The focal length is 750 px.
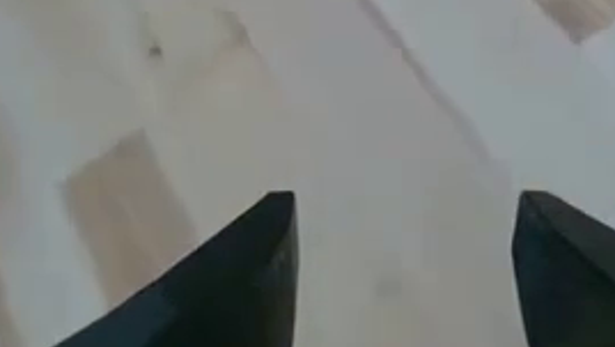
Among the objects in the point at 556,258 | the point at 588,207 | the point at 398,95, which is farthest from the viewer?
the point at 398,95

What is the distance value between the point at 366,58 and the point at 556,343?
175mm

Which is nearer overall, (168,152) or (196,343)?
(196,343)

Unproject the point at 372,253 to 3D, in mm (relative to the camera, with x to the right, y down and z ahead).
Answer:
(21, 25, 237)

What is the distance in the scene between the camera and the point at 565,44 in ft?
0.768

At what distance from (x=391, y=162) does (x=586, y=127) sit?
0.062 metres

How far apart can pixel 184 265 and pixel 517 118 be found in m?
0.172

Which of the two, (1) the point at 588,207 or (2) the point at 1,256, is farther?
(2) the point at 1,256

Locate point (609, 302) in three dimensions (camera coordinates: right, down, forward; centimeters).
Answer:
(3.1, 1.3, 7.7)

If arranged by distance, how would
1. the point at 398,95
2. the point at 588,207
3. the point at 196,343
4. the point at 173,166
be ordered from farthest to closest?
1. the point at 173,166
2. the point at 398,95
3. the point at 588,207
4. the point at 196,343

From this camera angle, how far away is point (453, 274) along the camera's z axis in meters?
0.227

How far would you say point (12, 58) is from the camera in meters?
0.311

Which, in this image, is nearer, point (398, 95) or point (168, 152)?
point (398, 95)

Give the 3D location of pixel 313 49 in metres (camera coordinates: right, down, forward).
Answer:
(0.002, -0.045, 0.265)

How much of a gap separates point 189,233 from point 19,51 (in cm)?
11.7

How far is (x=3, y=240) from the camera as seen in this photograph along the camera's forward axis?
28.6cm

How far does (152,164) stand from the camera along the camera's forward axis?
0.274m

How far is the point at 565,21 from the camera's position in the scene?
0.775 feet

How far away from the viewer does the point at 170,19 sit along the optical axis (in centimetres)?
29.0

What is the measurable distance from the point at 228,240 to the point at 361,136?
6.42 inches

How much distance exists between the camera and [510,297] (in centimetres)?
22.0

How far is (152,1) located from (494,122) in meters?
0.145

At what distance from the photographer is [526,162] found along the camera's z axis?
0.229 m
